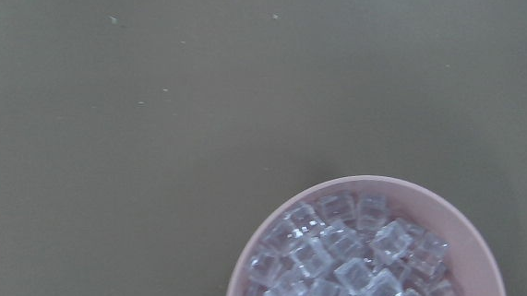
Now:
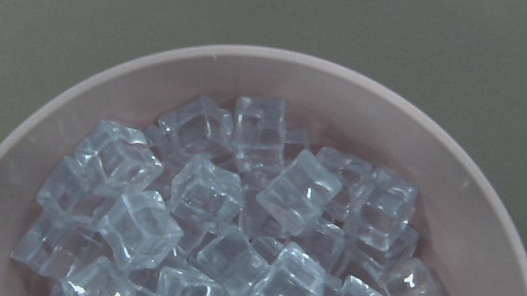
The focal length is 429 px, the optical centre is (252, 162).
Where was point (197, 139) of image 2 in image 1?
[338, 210]
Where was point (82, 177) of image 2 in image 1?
[287, 229]
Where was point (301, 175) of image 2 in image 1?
[390, 233]
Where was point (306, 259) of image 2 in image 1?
[390, 277]
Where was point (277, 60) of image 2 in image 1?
[394, 182]
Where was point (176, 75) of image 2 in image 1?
[343, 183]
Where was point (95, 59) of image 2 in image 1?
[253, 152]
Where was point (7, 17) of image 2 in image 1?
[202, 123]
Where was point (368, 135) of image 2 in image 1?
[426, 215]
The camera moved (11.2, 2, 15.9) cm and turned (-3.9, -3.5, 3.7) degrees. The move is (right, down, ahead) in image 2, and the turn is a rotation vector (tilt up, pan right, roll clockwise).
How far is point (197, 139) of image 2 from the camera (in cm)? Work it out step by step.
Same point in image 1: (338, 210)
Lens distortion: small
Without the rotation = (338, 210) rotated by (3.9, 3.5, -3.7) degrees = (367, 175)
Disparity in x = 367 - 197 = 170 px
Pixels from centre = 367 - 252 = 115 px
Depth = (focal length · move right - pixels from centre · move ahead) / disparity = (429 · 11.2 - 115 · 15.9) / 170 = (4804.8 - 1828.5) / 170 = 2976.3 / 170 = 17.5 cm
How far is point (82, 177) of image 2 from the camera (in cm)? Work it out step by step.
Same point in image 1: (287, 229)
Lens distortion: small
Without the rotation = (287, 229) rotated by (3.9, 3.5, -3.7) degrees = (316, 197)
Disparity in x = 316 - 82 = 234 px
Pixels from centre = 316 - 252 = 64 px
Depth = (focal length · move right - pixels from centre · move ahead) / disparity = (429 · 11.2 - 64 · 15.9) / 234 = (4804.8 - 1017.6) / 234 = 3787.2 / 234 = 16.2 cm
